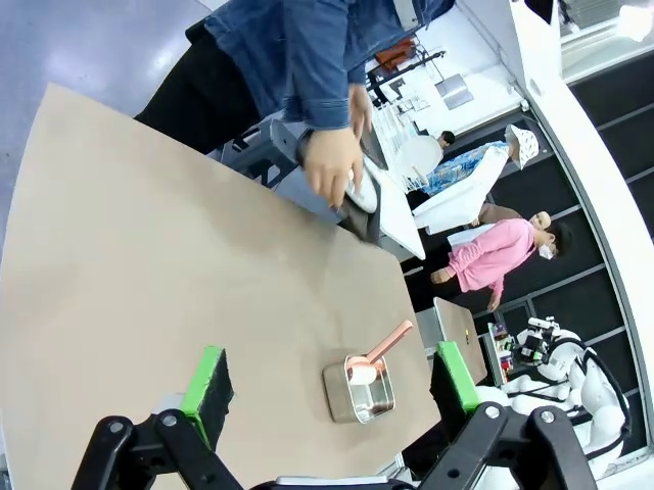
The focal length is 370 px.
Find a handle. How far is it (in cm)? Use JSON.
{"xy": [403, 329], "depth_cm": 65.3}
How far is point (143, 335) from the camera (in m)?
0.376
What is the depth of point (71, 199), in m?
0.346
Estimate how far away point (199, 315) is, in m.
0.461
